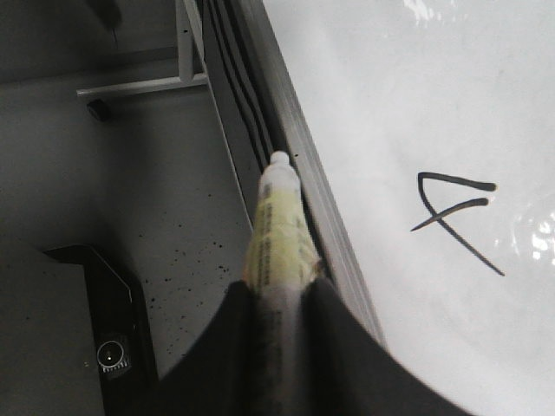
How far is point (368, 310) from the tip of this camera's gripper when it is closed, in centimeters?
17.0

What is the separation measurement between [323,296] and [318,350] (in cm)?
1.6

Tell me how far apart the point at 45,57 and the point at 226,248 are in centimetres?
68.4

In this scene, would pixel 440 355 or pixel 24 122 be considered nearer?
pixel 440 355

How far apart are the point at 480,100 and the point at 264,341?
0.204 m

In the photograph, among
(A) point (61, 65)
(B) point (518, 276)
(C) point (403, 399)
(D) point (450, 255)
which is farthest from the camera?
(A) point (61, 65)

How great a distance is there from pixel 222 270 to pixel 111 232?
29.6 centimetres

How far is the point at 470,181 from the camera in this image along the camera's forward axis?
0.239 meters

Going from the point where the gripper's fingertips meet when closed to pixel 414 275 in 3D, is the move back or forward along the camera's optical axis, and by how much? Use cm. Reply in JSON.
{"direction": "forward", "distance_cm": 13.9}

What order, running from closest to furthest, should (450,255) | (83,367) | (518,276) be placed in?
(518,276) < (450,255) < (83,367)

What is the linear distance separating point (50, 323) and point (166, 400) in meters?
0.709

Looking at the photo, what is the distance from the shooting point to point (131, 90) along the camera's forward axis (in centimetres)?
120.6

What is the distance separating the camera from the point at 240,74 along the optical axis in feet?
1.714

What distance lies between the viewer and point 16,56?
1088 mm

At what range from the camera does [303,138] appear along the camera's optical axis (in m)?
0.308

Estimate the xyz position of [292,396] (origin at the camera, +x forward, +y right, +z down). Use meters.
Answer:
(0.082, 0.002, 0.038)

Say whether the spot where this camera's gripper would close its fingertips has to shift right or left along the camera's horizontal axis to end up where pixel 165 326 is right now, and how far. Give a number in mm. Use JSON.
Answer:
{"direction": "left", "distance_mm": 277}

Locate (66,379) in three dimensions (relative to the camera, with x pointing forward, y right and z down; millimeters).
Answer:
(664, -333, 280)

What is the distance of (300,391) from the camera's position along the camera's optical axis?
8.4cm

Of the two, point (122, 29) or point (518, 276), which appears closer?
point (518, 276)

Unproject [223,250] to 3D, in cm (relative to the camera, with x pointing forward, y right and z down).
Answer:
(111.0, -15.1, 13.4)

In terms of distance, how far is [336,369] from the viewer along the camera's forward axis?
74 millimetres

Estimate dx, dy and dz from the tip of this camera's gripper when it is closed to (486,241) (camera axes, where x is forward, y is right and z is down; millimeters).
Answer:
(116, 111, -9)

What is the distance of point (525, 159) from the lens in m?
0.223

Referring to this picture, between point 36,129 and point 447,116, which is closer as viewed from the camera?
point 447,116

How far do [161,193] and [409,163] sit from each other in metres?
0.966

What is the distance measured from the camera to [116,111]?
47.32 inches
